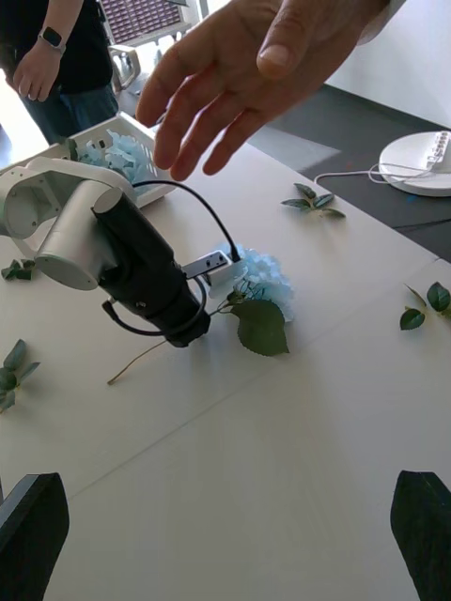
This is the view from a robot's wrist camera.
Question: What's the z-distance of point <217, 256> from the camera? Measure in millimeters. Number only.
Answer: 503

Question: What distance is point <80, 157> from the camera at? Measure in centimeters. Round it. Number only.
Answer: 90

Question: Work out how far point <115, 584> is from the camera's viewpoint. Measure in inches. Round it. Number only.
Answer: 16

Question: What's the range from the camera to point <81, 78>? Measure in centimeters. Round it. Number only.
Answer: 131

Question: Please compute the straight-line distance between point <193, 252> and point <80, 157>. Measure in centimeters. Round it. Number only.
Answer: 43

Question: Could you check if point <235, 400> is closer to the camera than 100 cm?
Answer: yes

